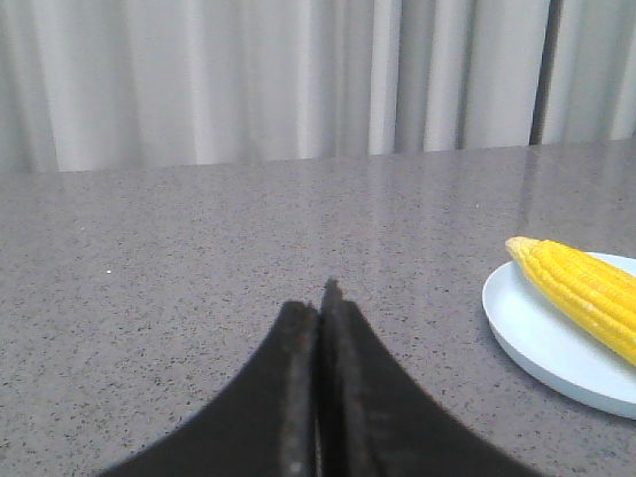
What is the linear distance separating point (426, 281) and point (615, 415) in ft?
0.568

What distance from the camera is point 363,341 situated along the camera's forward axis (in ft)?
0.330

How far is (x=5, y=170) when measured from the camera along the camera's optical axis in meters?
0.733

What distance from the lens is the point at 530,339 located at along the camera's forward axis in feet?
1.289

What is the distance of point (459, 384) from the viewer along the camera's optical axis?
1.174ft

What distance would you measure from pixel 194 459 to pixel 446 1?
0.750 m

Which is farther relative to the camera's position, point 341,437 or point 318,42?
point 318,42

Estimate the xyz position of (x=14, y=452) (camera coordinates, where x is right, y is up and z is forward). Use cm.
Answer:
(-16.5, -11.6, 31.5)

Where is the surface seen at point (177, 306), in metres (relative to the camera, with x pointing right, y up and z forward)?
(-0.109, -0.053, 0.442)

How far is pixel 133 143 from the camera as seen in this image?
0.748 m

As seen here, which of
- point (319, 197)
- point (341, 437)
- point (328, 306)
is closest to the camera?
point (341, 437)

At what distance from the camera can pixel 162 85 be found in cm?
71.4

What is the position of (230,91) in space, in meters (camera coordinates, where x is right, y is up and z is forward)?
(-0.115, 0.193, 0.728)

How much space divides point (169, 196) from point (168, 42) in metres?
0.198

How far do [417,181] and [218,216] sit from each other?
0.809 feet

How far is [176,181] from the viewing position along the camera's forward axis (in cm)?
69.3

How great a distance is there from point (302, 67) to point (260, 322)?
40.9 centimetres

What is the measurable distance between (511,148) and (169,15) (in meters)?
0.491

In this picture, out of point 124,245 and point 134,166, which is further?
point 134,166

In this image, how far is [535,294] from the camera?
0.443 metres

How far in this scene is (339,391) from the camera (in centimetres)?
9.0

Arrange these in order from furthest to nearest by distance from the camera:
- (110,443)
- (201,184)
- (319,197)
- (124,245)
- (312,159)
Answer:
(312,159), (201,184), (319,197), (124,245), (110,443)

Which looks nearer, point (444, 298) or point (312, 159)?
point (444, 298)
